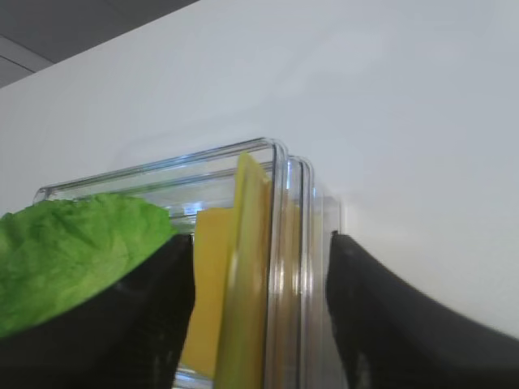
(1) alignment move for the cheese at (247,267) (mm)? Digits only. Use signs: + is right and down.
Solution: (-4, 10)
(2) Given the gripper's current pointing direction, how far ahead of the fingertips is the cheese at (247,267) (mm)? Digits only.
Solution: 13
